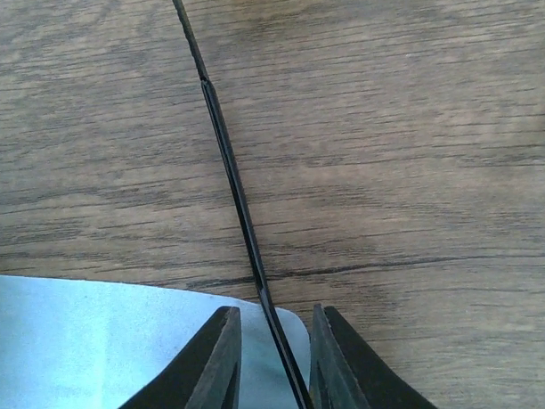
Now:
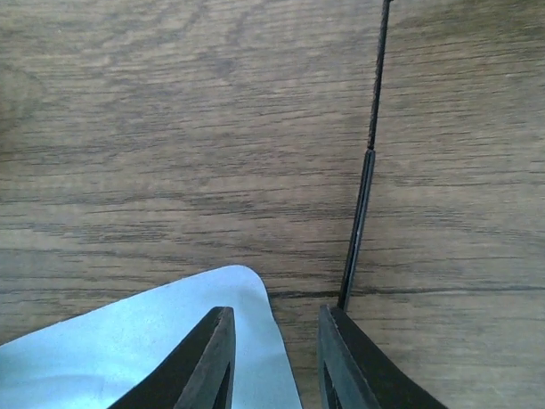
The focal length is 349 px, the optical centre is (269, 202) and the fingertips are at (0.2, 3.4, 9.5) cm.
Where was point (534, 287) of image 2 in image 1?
[443, 258]
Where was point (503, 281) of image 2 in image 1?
[414, 254]
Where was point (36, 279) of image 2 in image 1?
out of view
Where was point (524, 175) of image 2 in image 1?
[428, 149]
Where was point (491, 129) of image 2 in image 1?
[395, 107]
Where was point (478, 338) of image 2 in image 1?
[393, 313]
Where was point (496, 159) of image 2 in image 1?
[401, 136]
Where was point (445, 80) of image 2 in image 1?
[350, 62]
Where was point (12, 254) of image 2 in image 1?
out of view
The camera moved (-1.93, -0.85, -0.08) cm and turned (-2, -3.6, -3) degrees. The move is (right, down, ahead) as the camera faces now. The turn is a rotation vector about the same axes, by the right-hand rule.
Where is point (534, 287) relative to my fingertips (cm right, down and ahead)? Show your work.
Same point in image 1: (443, 258)
Lens distortion: small
Corrected for the turn = (443, 258) rotated by (2, 3.6, 3) degrees = (467, 257)
Parallax in x = 467 - 534 = -67 px
Pixels from centre = 467 - 269 = 198 px
Depth = (focal length * move right - pixels from centre * move ahead) / parallax = (349 * (-1.93) - 198 * (-0.08)) / (-67) = (-673.57 - (-15.84)) / (-67) = -657.73 / (-67) = 9.8 cm
Right of the camera = (x - centre x) * depth / focal length = (534 - 269) * 9.8 / 349 = 7.4 cm
Down from the camera = (y - centre y) * depth / focal length = (287 - 202) * 9.8 / 349 = 2.4 cm
From the fingertips = (right, down, depth) - fingertips = (7.4, 2.4, 9.8) - (0.2, 3.4, 9.5) = (7.2, -1.0, 0.3) cm
Between the fingers? no
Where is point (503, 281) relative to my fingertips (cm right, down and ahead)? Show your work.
Same point in image 1: (414, 254)
Lens distortion: small
Corrected for the turn = (414, 254) rotated by (2, 3.6, 3) degrees = (437, 251)
Parallax in x = 437 - 503 = -66 px
Pixels from centre = 437 - 269 = 168 px
Depth = (focal length * move right - pixels from centre * move ahead) / parallax = (349 * (-1.93) - 168 * (-0.08)) / (-66) = (-673.57 - (-13.44)) / (-66) = -660.13 / (-66) = 10.0 cm
Right of the camera = (x - centre x) * depth / focal length = (503 - 269) * 10.0 / 349 = 6.7 cm
Down from the camera = (y - centre y) * depth / focal length = (281 - 202) * 10.0 / 349 = 2.3 cm
From the fingertips = (right, down, depth) - fingertips = (6.7, 2.3, 10.0) - (0.2, 3.4, 9.5) = (6.5, -1.1, 0.5) cm
Between the fingers? no
